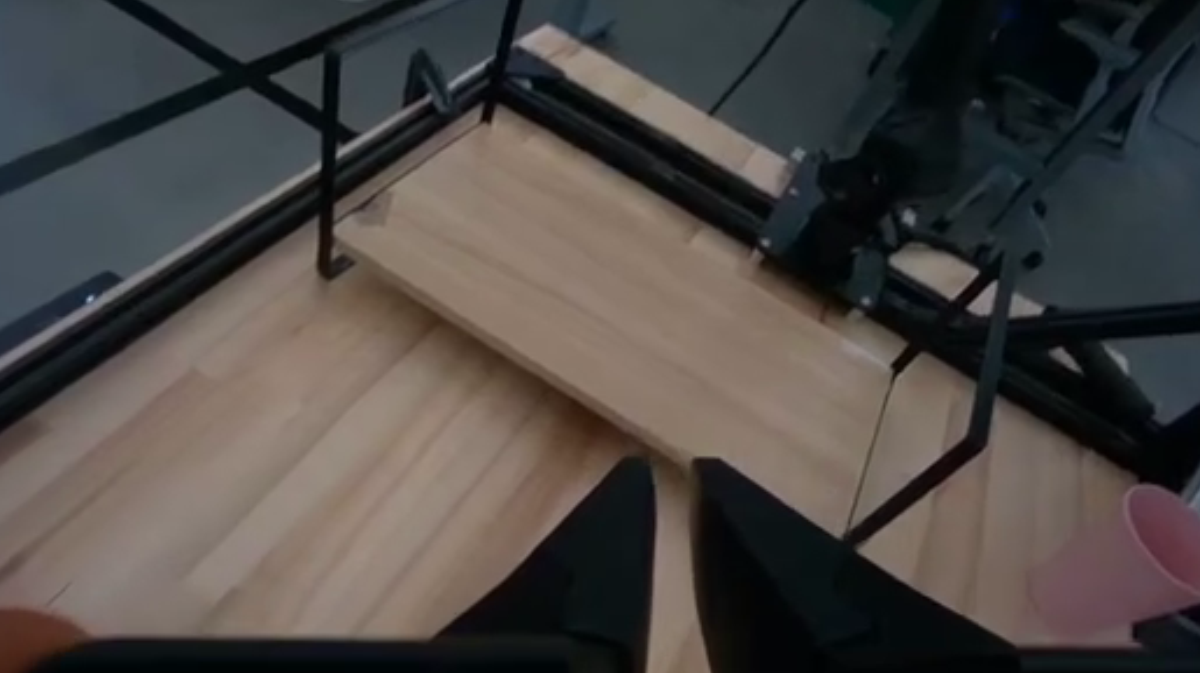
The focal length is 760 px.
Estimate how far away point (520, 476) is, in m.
0.497
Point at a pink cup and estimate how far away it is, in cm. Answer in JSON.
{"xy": [1142, 564], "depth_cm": 48.7}
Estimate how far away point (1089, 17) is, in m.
2.315
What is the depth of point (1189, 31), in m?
2.107
